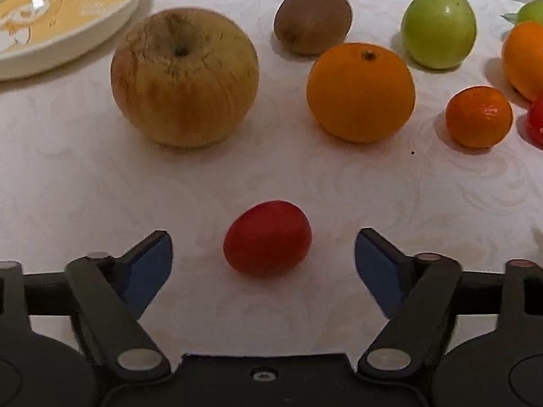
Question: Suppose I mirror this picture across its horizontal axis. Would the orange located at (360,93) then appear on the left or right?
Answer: right

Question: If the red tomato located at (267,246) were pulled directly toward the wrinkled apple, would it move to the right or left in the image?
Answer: left

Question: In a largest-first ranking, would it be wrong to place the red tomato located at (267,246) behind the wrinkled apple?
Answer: no

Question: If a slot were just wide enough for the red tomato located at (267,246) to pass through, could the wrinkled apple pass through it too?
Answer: no

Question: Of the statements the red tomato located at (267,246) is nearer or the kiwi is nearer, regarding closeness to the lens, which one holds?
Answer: the red tomato is nearer

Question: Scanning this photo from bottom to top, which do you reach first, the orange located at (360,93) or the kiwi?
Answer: the orange

